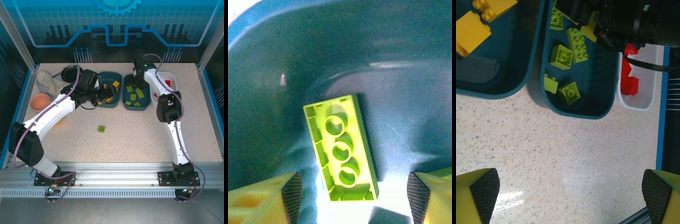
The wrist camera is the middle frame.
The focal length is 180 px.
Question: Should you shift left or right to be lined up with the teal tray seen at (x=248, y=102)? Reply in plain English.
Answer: Left.

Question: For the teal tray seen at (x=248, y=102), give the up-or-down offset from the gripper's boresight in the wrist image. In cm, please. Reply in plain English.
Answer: About 4.2 centimeters up.

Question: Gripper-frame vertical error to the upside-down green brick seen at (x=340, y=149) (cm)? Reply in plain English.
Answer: I'd say 0.3 centimeters up.

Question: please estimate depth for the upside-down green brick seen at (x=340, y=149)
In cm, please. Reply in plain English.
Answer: It's about 11.2 centimeters away.

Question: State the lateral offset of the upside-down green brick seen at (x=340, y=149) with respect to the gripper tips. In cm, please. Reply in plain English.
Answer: Close to 0.8 centimeters left.

